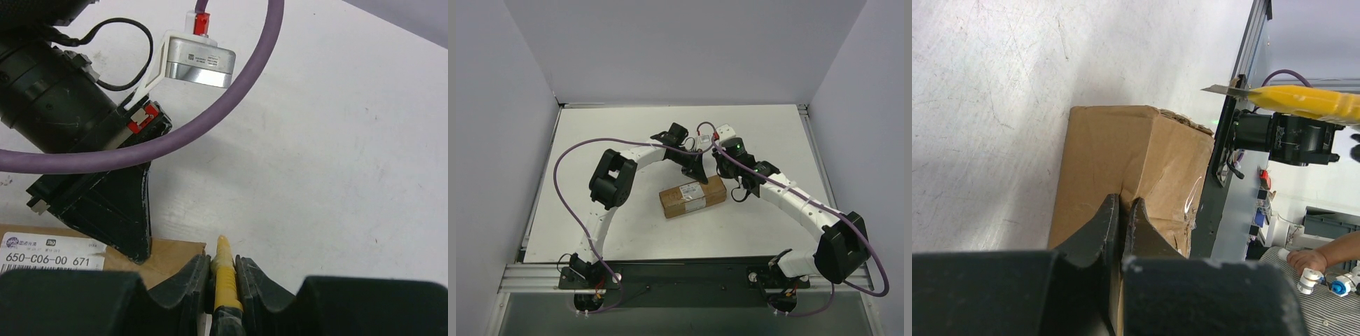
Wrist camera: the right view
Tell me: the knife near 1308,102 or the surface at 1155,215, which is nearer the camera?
Closer: the knife near 1308,102
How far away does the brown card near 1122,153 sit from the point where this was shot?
I'd say 14.7 cm.
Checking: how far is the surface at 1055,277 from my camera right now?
Approximately 3.7 cm.
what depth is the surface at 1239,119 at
46.6 cm from the camera.
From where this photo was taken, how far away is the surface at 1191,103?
Maybe 33.1 cm.
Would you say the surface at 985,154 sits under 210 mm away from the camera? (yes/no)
yes
